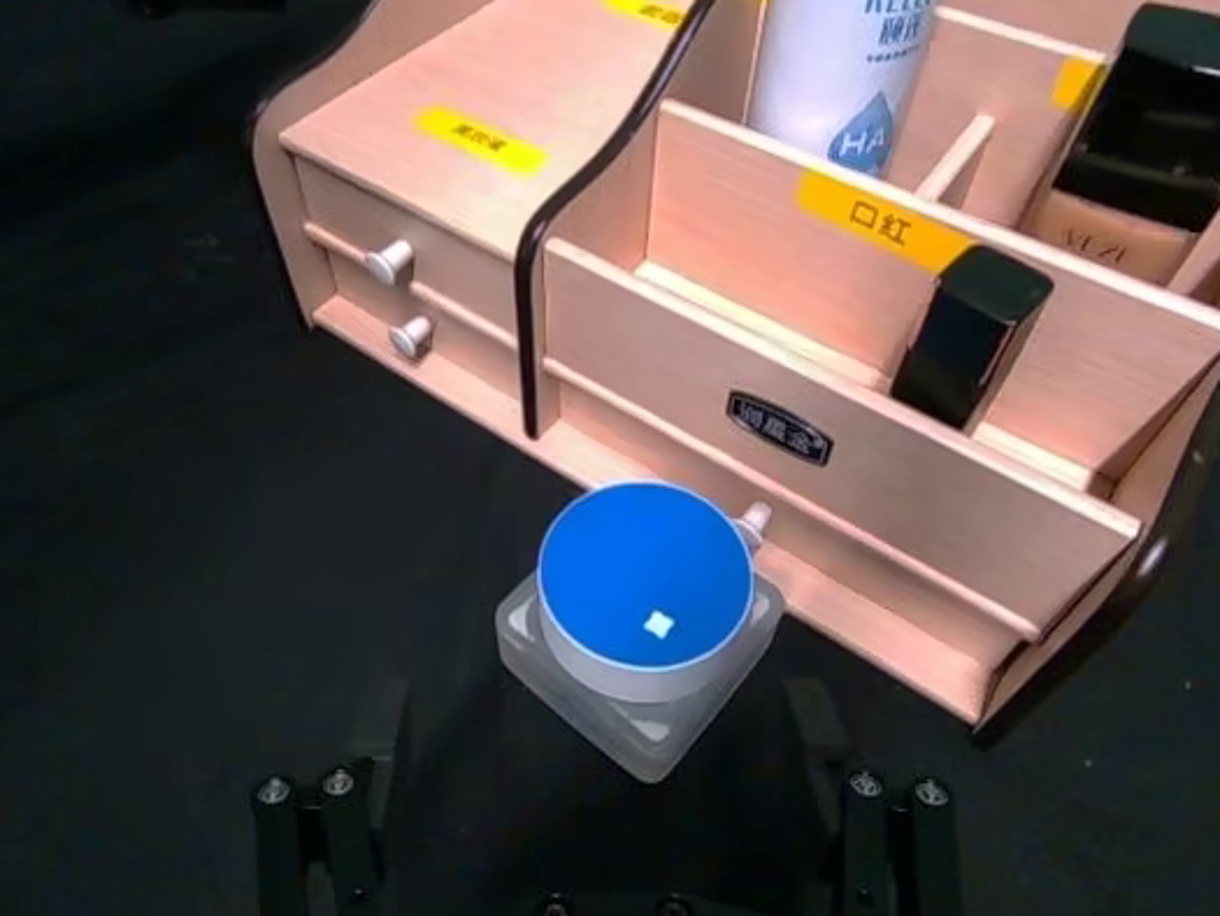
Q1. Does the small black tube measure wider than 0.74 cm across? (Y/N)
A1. Y.

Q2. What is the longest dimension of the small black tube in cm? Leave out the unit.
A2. 4.0

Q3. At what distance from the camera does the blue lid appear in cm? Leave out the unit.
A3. 23.3

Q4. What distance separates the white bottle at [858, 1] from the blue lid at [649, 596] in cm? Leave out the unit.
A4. 15.7

